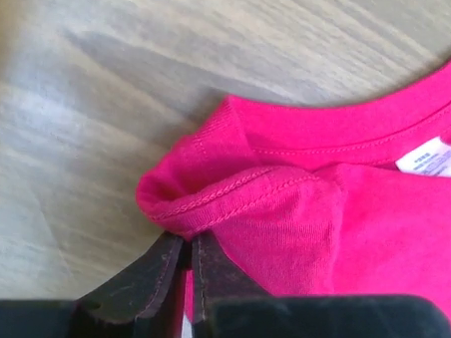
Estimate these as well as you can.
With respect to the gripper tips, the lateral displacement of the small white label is 10.5 centimetres to the right.
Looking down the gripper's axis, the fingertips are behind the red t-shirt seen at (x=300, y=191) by 1.0 centimetres.
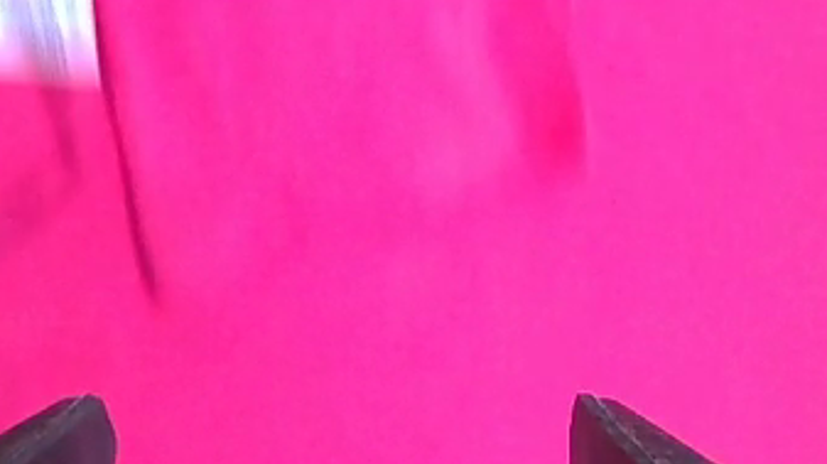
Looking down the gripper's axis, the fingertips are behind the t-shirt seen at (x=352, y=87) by 15.6 centimetres.
